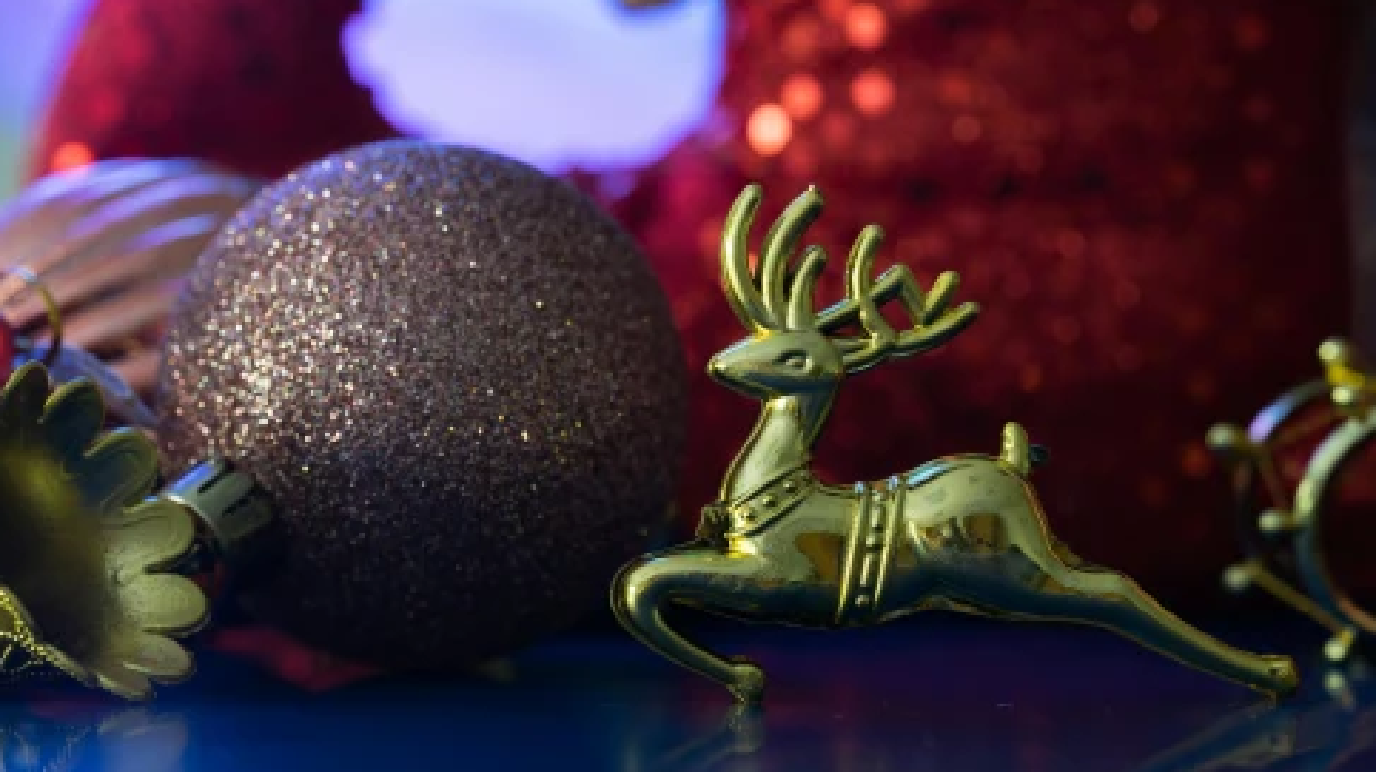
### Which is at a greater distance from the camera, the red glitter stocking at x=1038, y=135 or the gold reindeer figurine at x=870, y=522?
the red glitter stocking

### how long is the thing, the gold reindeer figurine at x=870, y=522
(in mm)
75mm

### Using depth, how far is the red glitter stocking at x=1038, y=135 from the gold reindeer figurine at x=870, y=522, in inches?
4.9in

